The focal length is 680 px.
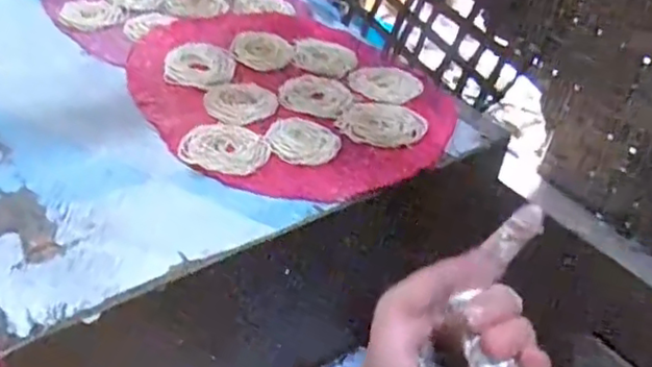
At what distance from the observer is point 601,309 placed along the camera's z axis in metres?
0.71

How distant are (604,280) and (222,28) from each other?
1.696ft

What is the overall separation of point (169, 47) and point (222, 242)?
1.011 ft

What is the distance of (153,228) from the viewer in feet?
1.79

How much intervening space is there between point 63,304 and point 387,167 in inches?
12.38

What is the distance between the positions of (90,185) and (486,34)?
542mm

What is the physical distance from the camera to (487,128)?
717 mm

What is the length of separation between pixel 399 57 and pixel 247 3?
9.25 inches

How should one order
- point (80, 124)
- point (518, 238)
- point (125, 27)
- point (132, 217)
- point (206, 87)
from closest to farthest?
point (518, 238) < point (132, 217) < point (80, 124) < point (206, 87) < point (125, 27)

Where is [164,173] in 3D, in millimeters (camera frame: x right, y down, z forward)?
(-144, -9, 602)

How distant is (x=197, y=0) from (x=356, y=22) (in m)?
0.29

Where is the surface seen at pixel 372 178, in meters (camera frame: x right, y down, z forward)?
(0.043, -0.004, 0.631)

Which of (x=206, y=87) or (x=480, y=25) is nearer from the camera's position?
(x=206, y=87)

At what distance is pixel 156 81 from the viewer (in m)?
0.72

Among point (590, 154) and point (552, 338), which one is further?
point (590, 154)

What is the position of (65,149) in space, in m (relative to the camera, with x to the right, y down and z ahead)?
(-0.236, -0.031, 0.612)

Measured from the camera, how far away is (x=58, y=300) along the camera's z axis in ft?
1.58

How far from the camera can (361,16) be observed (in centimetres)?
106.5

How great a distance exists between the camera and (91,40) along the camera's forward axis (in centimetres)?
77.9

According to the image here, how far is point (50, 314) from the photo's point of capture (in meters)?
0.47

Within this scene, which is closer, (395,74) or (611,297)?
(611,297)

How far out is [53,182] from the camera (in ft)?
1.89

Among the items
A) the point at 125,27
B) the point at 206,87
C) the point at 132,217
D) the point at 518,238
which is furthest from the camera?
the point at 125,27
